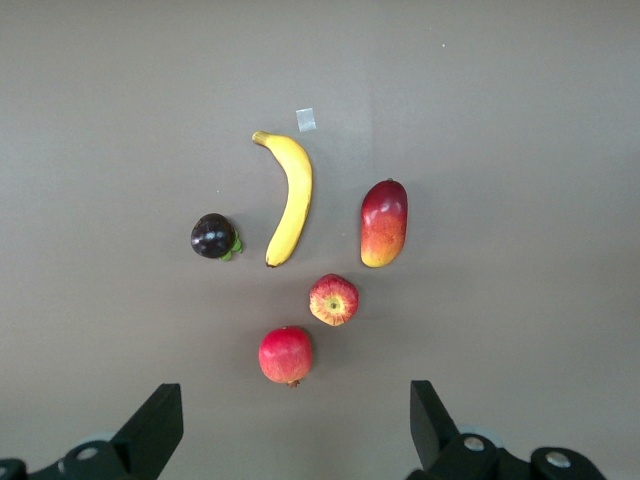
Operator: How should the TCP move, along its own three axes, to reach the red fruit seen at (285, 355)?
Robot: left by 4.2 cm, then down by 12.4 cm, then forward by 36.2 cm
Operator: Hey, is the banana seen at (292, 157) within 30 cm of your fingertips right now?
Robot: no
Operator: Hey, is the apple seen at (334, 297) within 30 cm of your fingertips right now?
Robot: no
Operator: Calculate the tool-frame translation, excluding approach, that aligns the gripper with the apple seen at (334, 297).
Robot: right by 2.5 cm, then down by 4.2 cm
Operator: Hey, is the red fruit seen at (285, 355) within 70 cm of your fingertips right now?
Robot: yes
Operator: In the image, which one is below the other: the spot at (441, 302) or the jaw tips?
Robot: the jaw tips
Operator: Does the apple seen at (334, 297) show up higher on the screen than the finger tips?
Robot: yes
